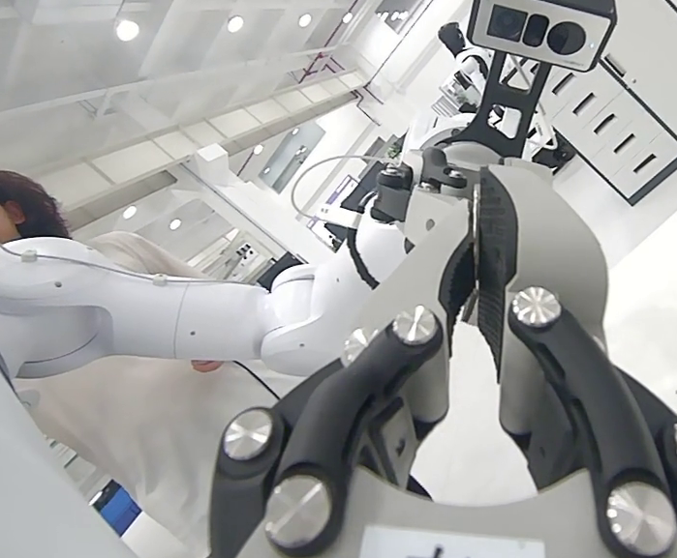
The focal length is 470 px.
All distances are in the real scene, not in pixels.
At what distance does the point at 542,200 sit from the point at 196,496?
109.7 centimetres

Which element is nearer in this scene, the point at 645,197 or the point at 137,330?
the point at 137,330

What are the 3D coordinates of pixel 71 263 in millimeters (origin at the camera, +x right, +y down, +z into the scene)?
(-281, -20, 563)

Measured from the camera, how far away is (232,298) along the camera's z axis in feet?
1.91

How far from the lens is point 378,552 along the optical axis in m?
0.06

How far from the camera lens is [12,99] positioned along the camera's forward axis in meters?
3.64

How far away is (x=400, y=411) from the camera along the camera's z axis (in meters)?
0.09

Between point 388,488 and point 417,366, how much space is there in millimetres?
22

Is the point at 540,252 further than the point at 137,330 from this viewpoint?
No

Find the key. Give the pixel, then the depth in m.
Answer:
[476,244], 0.111 m

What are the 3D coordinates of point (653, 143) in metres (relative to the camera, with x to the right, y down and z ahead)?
(1.419, -0.598, 1.780)

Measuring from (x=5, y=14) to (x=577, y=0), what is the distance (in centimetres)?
390.2

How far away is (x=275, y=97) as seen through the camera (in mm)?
5824

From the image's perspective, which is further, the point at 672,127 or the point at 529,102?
the point at 672,127

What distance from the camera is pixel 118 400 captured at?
3.380ft

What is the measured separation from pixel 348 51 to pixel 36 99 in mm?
3361

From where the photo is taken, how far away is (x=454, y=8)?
15.577 ft

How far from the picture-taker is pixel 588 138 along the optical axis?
1.89 metres
